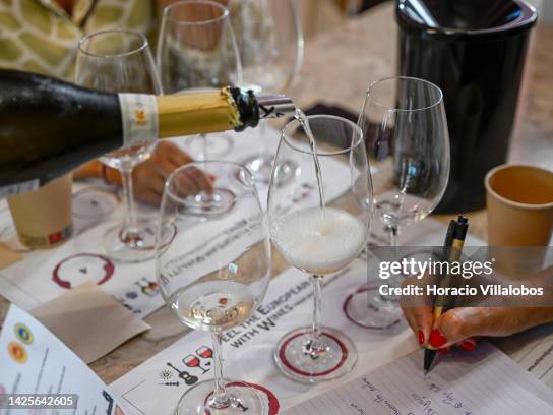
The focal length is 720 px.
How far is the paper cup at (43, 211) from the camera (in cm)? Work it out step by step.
Edge pixels: (46, 184), (45, 248)
Real size ≈ 7.7 cm
Apparent size = √((46 − 45)² + (248 − 184)²) = 64 px
Distance from the camera = focal length × real size / apparent size = 720 × 7.7 / 64 = 86.6 cm
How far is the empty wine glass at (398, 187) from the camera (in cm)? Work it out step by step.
Edge pixels: (409, 77), (389, 327)
Real size ≈ 26.6 cm
Apparent size = √((409 − 389)² + (327 − 77)²) = 251 px
Distance from the camera = focal length × real size / apparent size = 720 × 26.6 / 251 = 76.3 cm
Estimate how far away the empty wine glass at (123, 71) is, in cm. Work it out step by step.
Edge pixels: (110, 28), (147, 260)
Real size ≈ 27.4 cm
Apparent size = √((147 − 110)² + (260 − 28)²) = 235 px
Distance from the camera = focal length × real size / apparent size = 720 × 27.4 / 235 = 83.9 cm
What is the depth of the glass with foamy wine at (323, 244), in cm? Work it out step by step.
Edge pixels: (318, 114), (318, 383)
Real size ≈ 26.4 cm
Apparent size = 383 − 114 = 269 px
Distance from the camera = focal length × real size / apparent size = 720 × 26.4 / 269 = 70.7 cm
